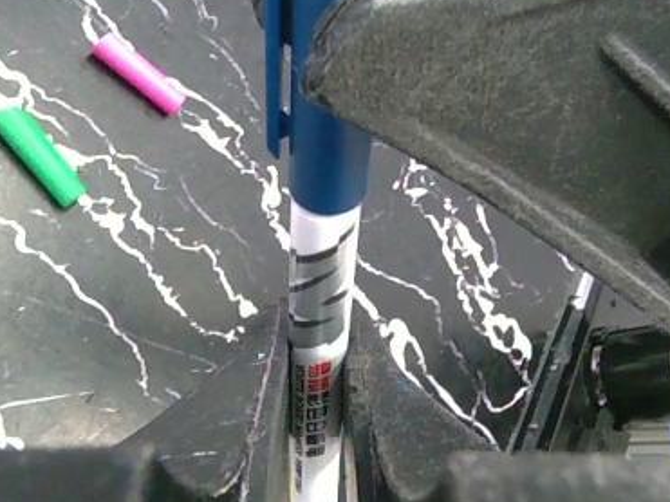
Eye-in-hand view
Operator: Say whether point (x=201, y=210) is located less than 7 inches from the camera that shot this.
Robot: no
Operator: Please tell me the depth of point (x=486, y=0) as seen from the camera. In inches, please.
Robot: approximately 2.9 inches
Operator: Find the distance between point (x=136, y=121) and the camera. In inches, please.
Robot: approximately 11.7 inches
Operator: Determine whether point (x=403, y=327) is located at a distance greater than 6 inches from the camera.
Robot: yes
Operator: camera to point (x=327, y=83) distance pls
In inches, please.
Robot: approximately 3.0 inches
Operator: More than 20 inches between the camera and point (x=130, y=347)?
Robot: no
Operator: Work out how far point (x=403, y=327) is from point (x=327, y=83). In inches, please.
Robot: approximately 11.9 inches
Operator: Check whether the distance from the camera to point (x=627, y=250) exceeds 2.5 inches.
Robot: yes
